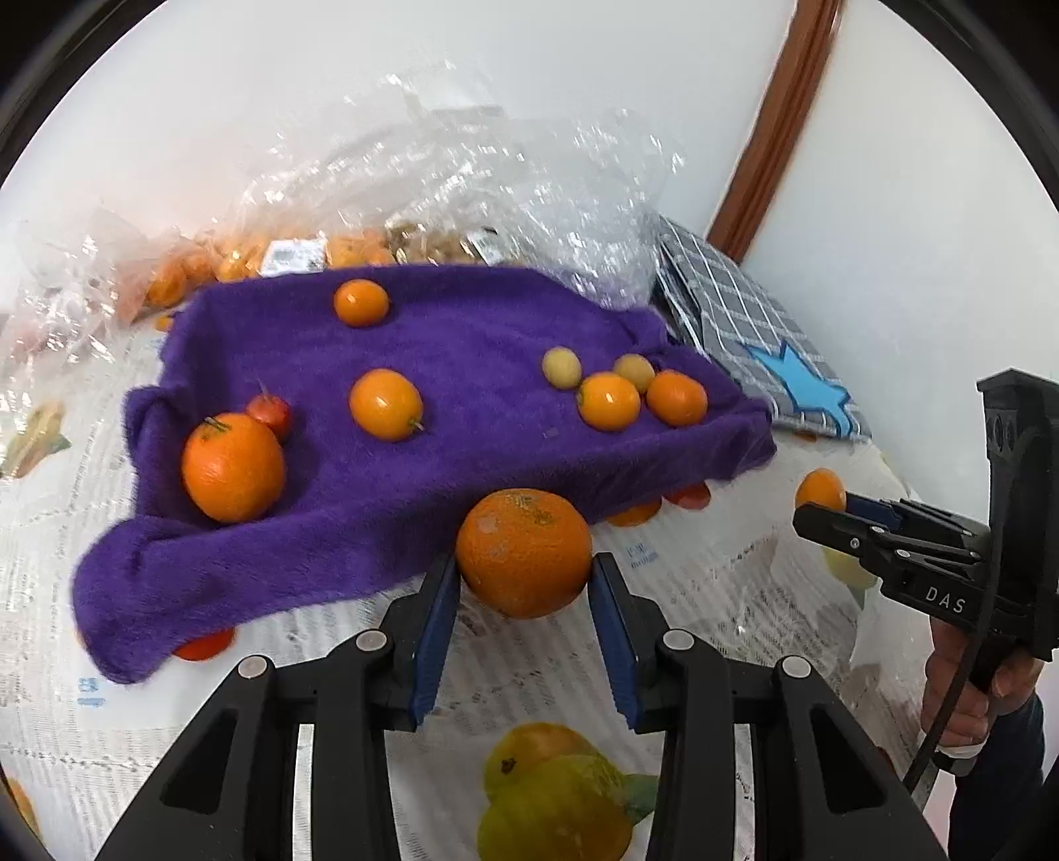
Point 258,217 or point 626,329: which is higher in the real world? point 258,217
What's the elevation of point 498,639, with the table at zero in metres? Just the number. 0.000
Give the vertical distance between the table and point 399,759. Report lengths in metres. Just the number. 0.000
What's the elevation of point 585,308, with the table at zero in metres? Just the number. 0.022
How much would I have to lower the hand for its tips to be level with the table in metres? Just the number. 0.027
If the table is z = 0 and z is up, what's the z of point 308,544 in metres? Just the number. 0.032
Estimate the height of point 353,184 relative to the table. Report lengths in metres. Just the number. 0.084
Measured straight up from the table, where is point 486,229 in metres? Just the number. 0.056
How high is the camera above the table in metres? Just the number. 0.140
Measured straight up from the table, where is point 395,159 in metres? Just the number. 0.109
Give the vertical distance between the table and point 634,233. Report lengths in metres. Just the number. 0.088
